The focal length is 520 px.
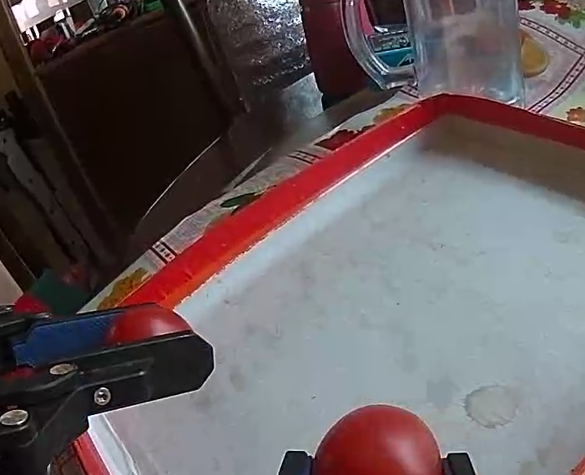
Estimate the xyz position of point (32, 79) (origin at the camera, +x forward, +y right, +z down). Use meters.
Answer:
(1.029, -0.596, -0.380)

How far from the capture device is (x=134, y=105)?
117.6cm

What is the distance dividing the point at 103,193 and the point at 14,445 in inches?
48.46

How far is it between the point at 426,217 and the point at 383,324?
0.259 feet

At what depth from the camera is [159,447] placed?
8.02 inches

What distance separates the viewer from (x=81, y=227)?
124.5 centimetres

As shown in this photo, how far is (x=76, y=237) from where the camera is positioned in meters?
1.248

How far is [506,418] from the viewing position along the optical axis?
167 mm

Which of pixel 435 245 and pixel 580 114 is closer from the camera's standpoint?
pixel 435 245

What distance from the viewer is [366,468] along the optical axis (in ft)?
0.328

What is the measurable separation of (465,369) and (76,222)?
48.24 inches

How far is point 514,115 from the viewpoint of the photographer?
29.4cm

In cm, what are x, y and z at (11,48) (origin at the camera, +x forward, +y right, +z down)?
(97.6, -63.6, -44.7)

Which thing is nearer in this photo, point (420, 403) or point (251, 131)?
point (420, 403)

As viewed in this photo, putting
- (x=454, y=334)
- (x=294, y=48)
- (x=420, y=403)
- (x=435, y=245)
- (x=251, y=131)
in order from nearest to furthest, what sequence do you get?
1. (x=420, y=403)
2. (x=454, y=334)
3. (x=435, y=245)
4. (x=251, y=131)
5. (x=294, y=48)

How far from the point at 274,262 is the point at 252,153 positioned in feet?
0.728

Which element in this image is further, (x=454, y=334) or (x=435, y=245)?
(x=435, y=245)

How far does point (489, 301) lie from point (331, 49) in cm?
37.5

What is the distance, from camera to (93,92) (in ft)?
3.679

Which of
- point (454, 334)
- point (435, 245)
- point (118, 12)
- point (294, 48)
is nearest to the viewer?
point (454, 334)

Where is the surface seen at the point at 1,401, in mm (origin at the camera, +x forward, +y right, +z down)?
(104, -71, 35)

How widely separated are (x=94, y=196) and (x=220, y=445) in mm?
1139

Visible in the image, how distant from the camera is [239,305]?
0.856 feet
